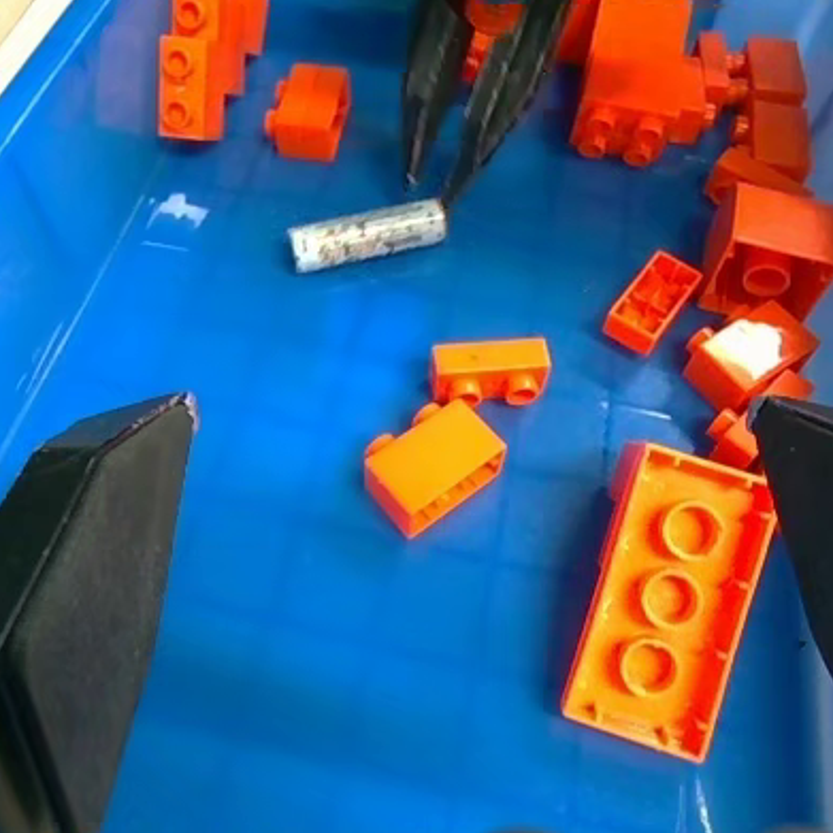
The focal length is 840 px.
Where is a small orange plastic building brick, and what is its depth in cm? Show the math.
Position in the image: (429, 469)
Endpoints: (378, 500), (484, 425)
Apparent span = √((484 - 378)² + (500 - 425)²) = 130 px
Real span ≈ 3.1 cm
Distance = focal length × real span / apparent span = 840 × 3.1 / 130 = 20.0 cm
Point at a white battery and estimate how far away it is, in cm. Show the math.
Position in the image: (399, 229)
Endpoints: (292, 252), (444, 219)
Apparent span = √((444 - 292)² + (252 - 219)²) = 156 px
Real span ≈ 4.5 cm
Distance = focal length × real span / apparent span = 840 × 4.5 / 156 = 24.2 cm
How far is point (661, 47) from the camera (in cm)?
26.7
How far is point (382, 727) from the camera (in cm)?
17.7
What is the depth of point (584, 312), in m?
0.239
